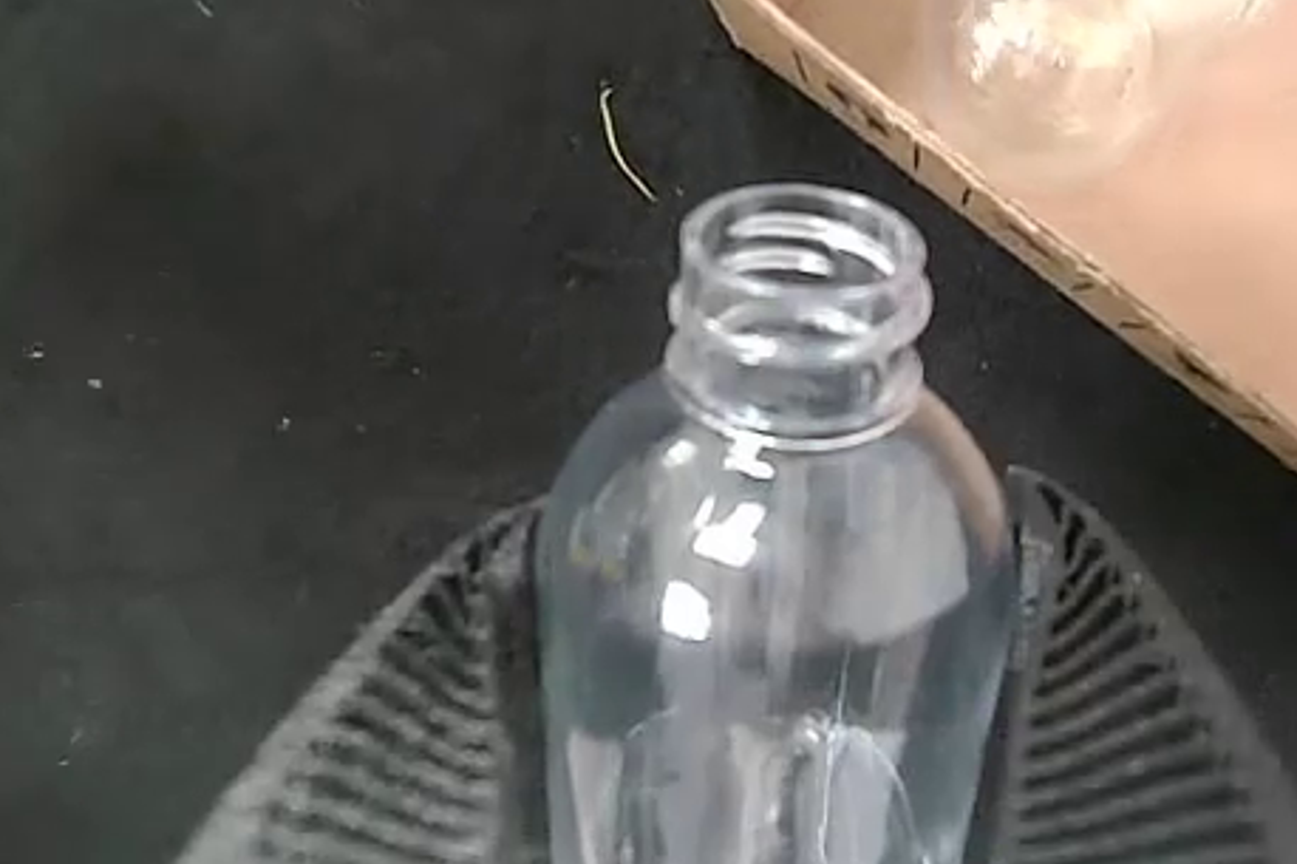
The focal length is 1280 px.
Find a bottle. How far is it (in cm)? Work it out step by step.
Position in the image: (774, 556)
Opposite edges: (545, 623), (1009, 623)
Size in pixels = 1009 − 545 = 464 px
Physical size ≈ 4.2 cm
Distance = focal length × physical size / size in pixels = 1280 × 4.2 / 464 = 11.6 cm
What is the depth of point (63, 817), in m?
0.232
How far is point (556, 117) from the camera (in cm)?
22.4
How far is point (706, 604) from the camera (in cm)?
10.8
